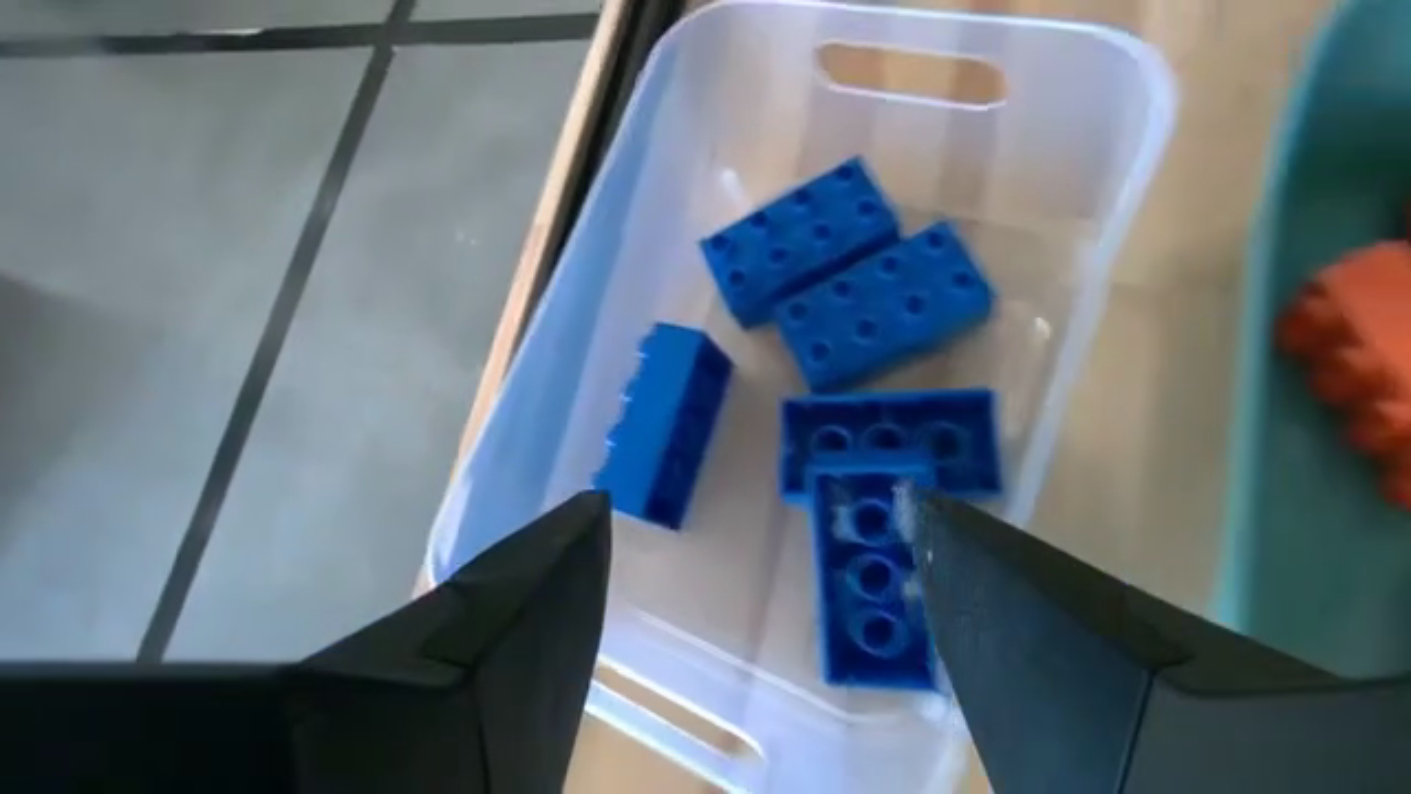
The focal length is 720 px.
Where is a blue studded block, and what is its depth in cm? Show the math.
Location: (909, 298)
Edge pixels: (795, 356), (976, 265)
Apparent span = √((976 - 795)² + (356 - 265)²) = 203 px
True span ≈ 6.1 cm
Depth = focal length × true span / apparent span = 720 × 6.1 / 203 = 21.6 cm
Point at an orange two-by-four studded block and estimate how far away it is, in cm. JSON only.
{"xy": [1345, 327], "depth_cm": 17.9}
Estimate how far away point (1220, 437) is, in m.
0.206
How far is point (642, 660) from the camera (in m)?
0.242
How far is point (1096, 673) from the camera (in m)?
0.066
